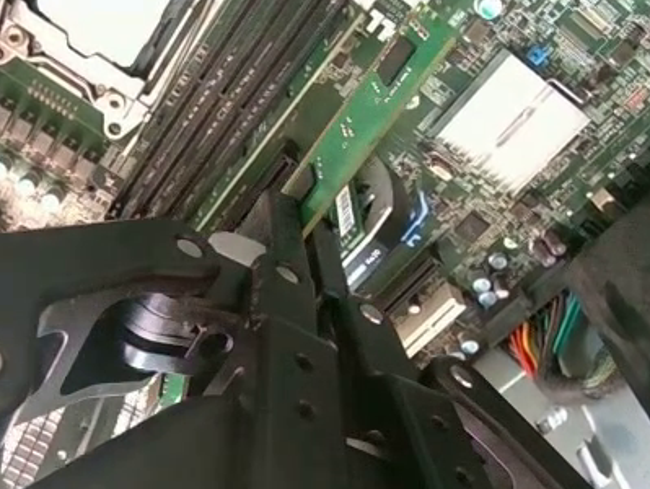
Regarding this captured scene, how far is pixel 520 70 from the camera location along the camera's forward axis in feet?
0.845

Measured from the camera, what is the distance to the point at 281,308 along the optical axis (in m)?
0.113

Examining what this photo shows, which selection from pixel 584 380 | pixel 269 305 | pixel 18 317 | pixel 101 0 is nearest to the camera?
pixel 18 317

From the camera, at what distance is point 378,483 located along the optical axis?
9.1 cm

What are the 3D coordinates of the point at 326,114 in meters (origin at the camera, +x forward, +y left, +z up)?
(0.273, 0.000, 0.054)

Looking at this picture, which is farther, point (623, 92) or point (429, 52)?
point (623, 92)

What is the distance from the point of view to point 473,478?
0.294 ft

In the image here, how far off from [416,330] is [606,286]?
0.086 meters

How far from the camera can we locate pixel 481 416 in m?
0.119

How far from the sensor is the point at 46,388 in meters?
0.091

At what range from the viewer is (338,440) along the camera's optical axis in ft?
0.274

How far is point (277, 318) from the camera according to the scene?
0.337 ft

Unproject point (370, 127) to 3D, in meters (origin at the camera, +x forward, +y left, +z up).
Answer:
(0.162, -0.011, 0.028)

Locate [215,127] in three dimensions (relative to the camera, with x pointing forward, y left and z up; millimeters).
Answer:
(271, 46, 49)

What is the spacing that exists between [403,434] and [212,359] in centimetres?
3.8

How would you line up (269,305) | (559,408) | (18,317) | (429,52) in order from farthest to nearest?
(559,408), (429,52), (269,305), (18,317)

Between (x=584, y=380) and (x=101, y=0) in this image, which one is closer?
(x=101, y=0)

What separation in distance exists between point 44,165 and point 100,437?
124mm

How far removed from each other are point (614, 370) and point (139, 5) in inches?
8.89

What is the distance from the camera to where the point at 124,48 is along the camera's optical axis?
248 millimetres

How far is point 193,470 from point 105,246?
4.2 centimetres

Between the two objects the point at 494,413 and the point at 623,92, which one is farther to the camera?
the point at 623,92

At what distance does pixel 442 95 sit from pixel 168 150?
0.381 ft
